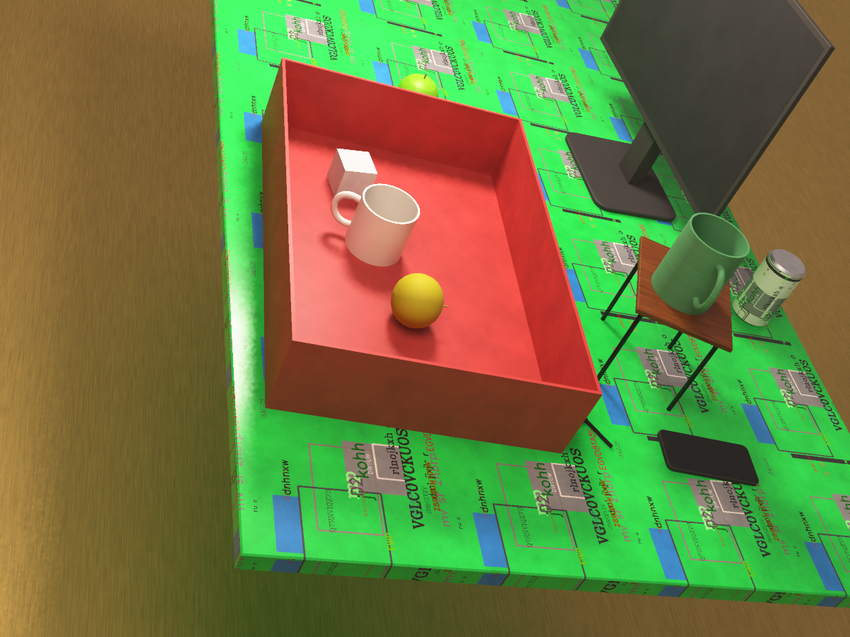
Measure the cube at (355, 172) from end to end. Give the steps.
True size ≈ 7.8 cm
Endpoints: (328, 172), (377, 173)
Apparent size = √((377 − 328)² + (173 − 172)²) = 49 px
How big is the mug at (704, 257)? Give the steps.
True size ≈ 14.1 cm
Endpoints: (671, 307), (728, 222)
Apparent size = √((728 − 671)² + (307 − 222)²) = 102 px
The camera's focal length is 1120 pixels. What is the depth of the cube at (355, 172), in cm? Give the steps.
Distance from the camera = focal length × true size ÷ apparent size = 1120 × 7.8 ÷ 49 = 178.3 cm
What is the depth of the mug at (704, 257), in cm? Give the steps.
Distance from the camera = focal length × true size ÷ apparent size = 1120 × 14.1 ÷ 102 = 154.8 cm
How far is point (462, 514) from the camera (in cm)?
134.5
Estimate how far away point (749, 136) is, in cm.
170.6
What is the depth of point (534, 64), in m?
2.254
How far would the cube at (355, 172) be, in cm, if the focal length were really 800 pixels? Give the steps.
Distance from the camera = focal length × true size ÷ apparent size = 800 × 7.8 ÷ 49 = 127.3 cm
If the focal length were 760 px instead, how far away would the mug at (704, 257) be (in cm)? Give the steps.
Distance from the camera = focal length × true size ÷ apparent size = 760 × 14.1 ÷ 102 = 105.1 cm
